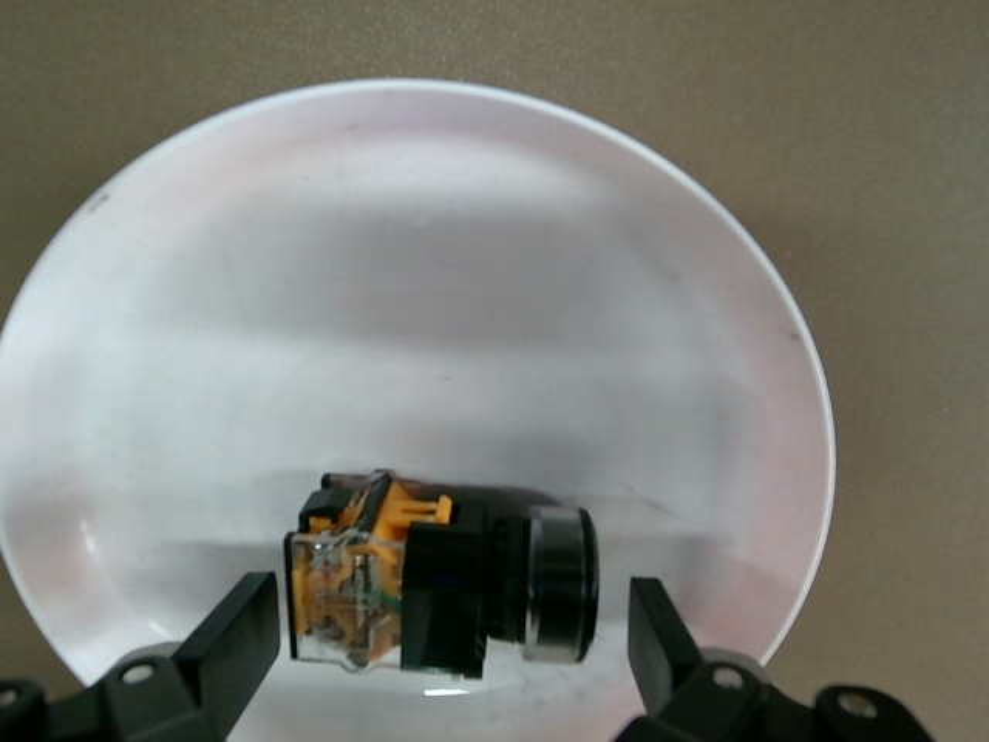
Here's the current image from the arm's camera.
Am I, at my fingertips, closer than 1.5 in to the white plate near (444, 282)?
no

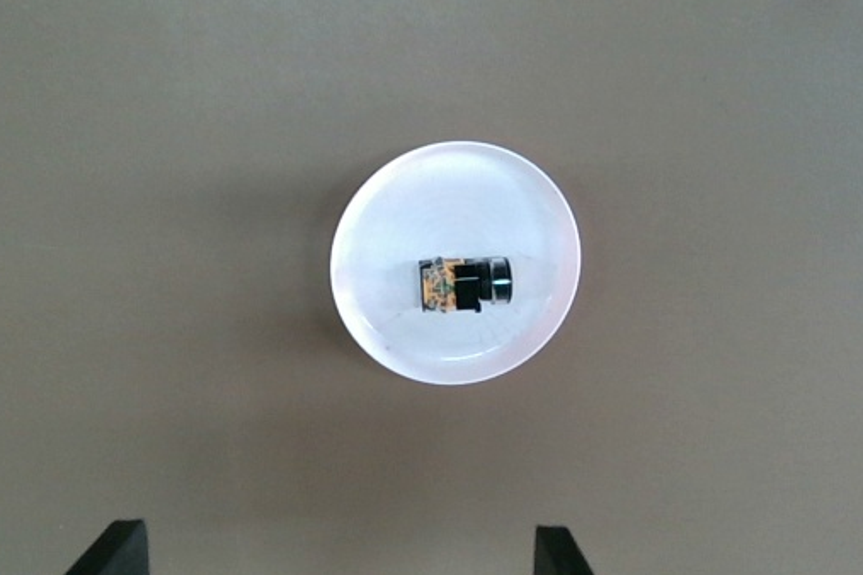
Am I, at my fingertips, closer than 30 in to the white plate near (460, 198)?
yes

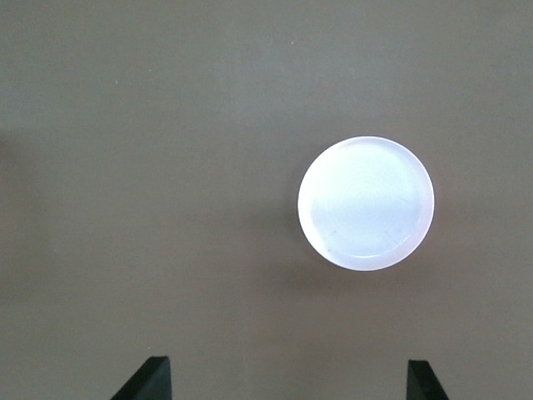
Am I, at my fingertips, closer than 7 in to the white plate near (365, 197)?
no

